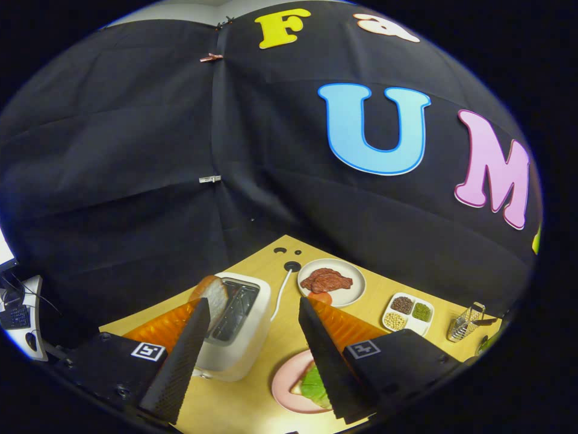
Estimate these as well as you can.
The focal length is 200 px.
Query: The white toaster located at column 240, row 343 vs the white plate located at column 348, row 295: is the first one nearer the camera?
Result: Yes
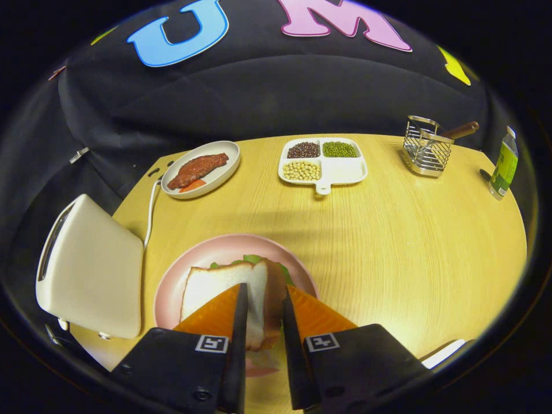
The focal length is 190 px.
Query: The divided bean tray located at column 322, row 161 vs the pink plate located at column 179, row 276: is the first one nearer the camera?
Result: No
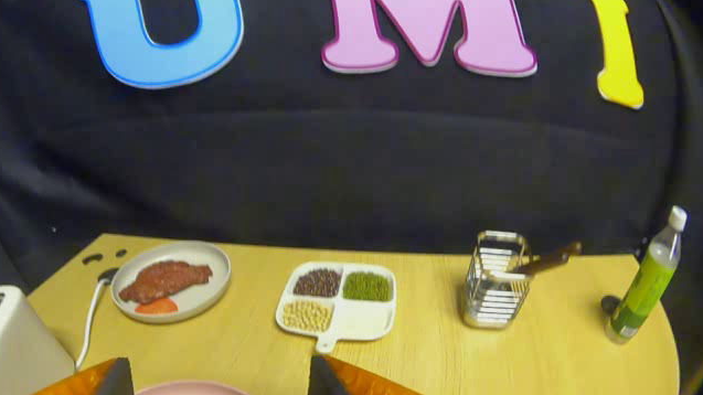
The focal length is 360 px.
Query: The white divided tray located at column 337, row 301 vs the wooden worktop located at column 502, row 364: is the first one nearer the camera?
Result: No
